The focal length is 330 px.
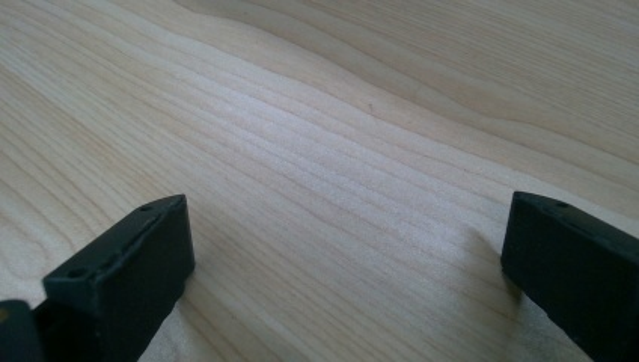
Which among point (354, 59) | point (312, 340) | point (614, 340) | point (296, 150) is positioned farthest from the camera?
point (354, 59)

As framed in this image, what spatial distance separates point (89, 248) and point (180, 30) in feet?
0.381

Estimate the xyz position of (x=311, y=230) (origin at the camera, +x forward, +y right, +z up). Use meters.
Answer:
(0.101, -0.002, -0.015)

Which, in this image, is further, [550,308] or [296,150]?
[296,150]

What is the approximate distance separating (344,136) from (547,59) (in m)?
0.094

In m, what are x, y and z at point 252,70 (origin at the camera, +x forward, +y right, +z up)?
(0.131, -0.027, 0.044)

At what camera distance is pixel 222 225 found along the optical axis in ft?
0.332

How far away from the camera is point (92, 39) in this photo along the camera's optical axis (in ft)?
0.456

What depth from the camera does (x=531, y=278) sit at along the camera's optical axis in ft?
0.247

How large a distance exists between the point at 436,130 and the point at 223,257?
8.4cm

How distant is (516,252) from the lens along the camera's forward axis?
79mm

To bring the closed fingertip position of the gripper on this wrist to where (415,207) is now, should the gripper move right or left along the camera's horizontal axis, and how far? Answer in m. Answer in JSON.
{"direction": "right", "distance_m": 0.022}

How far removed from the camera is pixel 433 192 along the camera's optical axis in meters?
0.106

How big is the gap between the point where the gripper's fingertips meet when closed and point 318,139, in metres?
0.023

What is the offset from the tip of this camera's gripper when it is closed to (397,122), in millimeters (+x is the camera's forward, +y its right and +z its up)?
(7, 20, 28)

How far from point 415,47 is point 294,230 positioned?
93 millimetres

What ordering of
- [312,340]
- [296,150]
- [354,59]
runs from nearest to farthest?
[312,340] → [296,150] → [354,59]

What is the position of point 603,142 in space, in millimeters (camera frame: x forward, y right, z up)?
(115, 101, 14)

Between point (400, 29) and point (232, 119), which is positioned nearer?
point (232, 119)

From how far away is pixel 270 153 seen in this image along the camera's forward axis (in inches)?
4.45

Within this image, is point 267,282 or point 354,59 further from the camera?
point 354,59

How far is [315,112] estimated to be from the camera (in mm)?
121

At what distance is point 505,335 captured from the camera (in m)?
0.087

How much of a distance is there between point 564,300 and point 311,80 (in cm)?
10.4

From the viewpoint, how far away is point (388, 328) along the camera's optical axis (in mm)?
88

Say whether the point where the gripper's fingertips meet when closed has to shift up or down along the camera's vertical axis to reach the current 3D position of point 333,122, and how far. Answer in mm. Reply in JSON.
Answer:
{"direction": "up", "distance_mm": 28}

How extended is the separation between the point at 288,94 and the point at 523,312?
104mm
